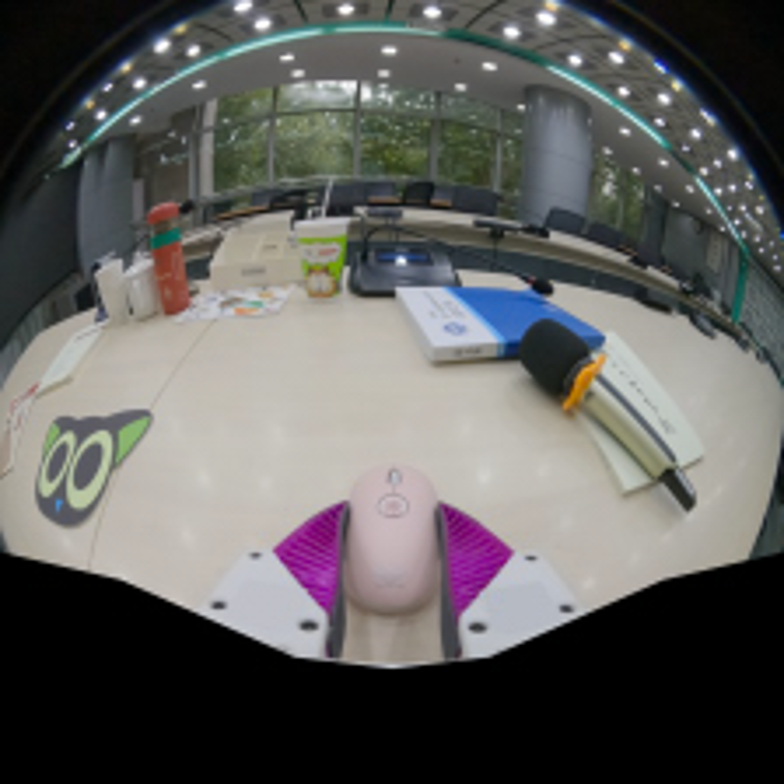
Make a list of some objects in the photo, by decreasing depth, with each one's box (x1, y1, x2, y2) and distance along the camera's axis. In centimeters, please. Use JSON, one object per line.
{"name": "black office chair", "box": [252, 189, 284, 206], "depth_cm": 329.1}
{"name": "black office chair", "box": [584, 220, 623, 248], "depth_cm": 281.7}
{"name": "black office chair", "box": [546, 206, 584, 234], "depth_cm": 258.9}
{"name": "black office chair", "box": [452, 186, 500, 217], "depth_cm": 252.6}
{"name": "black office chair", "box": [402, 182, 434, 206], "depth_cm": 234.9}
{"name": "beige storage box", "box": [210, 210, 301, 290], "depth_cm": 54.8}
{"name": "green snack cup", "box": [294, 220, 350, 301], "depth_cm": 41.7}
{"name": "blue and white box", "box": [396, 287, 606, 364], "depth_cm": 38.1}
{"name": "red bottle", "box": [147, 203, 189, 315], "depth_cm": 36.0}
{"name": "black foam microphone", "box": [518, 318, 696, 511], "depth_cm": 27.3}

